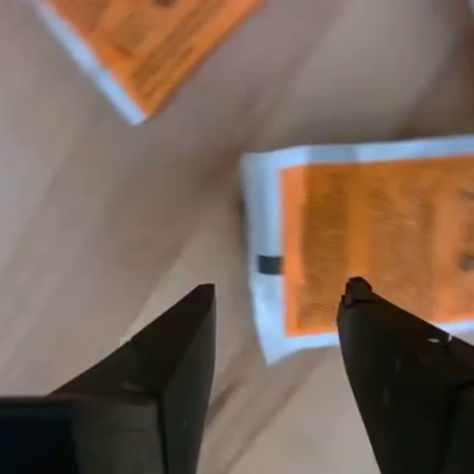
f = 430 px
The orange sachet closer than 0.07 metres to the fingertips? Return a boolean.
true
